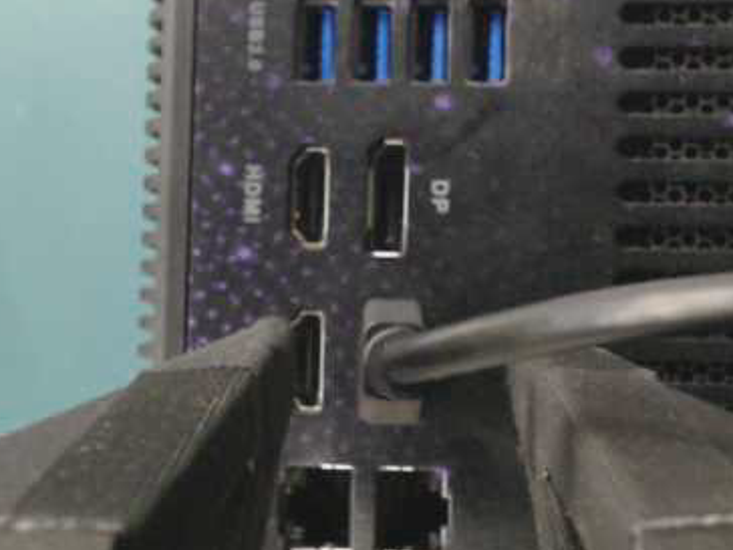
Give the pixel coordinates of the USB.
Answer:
(389,363)

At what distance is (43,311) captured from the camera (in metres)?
0.414

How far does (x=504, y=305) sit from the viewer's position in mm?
197

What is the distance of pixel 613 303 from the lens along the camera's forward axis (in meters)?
0.131

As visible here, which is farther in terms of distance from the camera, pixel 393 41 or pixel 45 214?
pixel 45 214

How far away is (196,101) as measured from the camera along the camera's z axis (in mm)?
206

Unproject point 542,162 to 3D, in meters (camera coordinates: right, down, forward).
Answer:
(0.026, -0.017, 0.197)

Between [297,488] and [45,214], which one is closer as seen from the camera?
[297,488]

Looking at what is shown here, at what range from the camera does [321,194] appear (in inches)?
8.07

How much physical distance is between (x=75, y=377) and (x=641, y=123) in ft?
0.847

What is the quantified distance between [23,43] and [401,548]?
27.3 cm

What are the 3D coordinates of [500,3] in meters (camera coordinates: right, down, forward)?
(0.020, -0.041, 0.201)

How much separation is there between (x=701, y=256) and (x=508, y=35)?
0.044 metres

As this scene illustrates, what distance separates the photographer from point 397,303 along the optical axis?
0.198 metres

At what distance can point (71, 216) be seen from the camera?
0.414m

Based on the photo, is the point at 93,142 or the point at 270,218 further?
the point at 93,142

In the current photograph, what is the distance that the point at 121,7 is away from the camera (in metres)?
0.413

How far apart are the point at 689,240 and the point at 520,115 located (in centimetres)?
3.2
